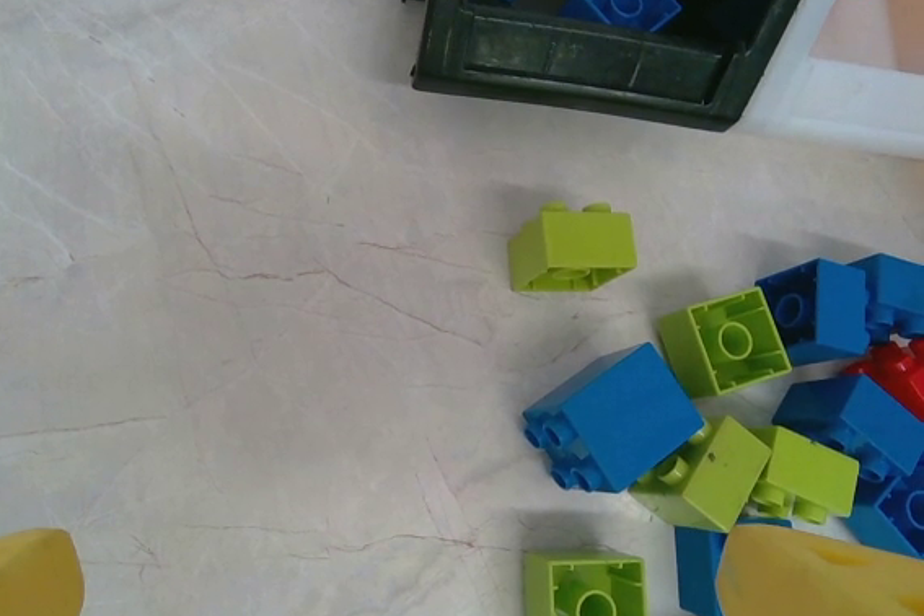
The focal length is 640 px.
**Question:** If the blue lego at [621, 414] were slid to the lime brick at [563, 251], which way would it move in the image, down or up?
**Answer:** up

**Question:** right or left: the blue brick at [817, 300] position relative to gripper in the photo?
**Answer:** right

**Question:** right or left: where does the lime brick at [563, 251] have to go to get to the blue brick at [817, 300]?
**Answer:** right

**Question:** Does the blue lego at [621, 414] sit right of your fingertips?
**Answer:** yes

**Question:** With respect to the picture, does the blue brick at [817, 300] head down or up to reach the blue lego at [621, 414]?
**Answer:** down

